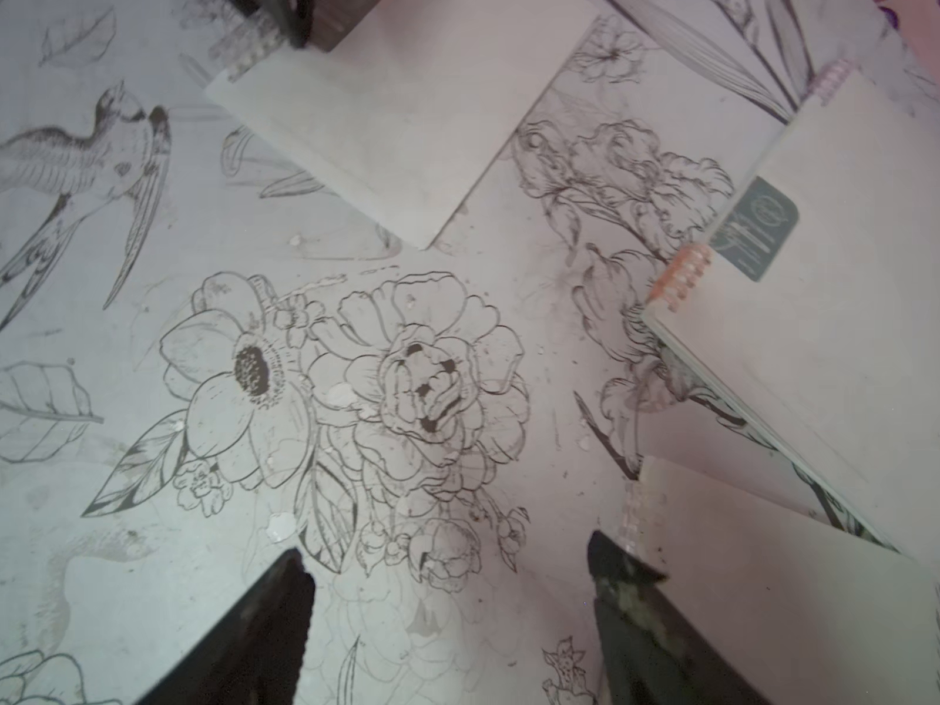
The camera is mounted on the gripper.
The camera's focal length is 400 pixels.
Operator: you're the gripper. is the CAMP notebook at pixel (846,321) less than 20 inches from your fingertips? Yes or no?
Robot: yes
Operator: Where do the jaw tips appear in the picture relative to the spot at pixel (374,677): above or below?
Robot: above
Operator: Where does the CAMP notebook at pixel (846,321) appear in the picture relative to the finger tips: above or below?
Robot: above
